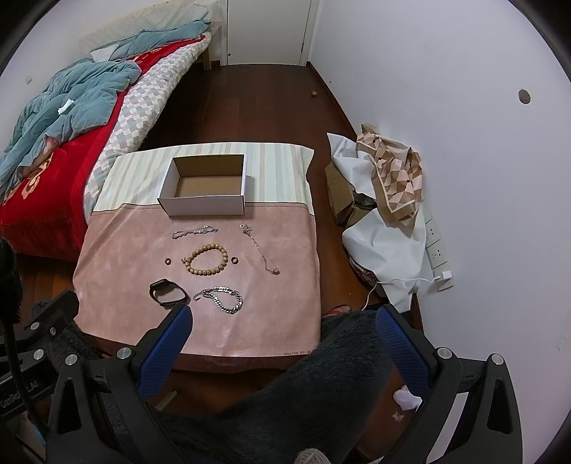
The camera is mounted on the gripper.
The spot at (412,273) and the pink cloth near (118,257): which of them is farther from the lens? the spot at (412,273)
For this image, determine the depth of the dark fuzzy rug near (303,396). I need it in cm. roughly 26.9 cm
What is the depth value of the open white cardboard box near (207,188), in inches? roughly 19.5 in
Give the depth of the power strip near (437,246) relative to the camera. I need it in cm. roughly 69.6 cm
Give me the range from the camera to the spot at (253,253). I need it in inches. roughly 17.4 in
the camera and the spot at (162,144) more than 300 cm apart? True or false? false
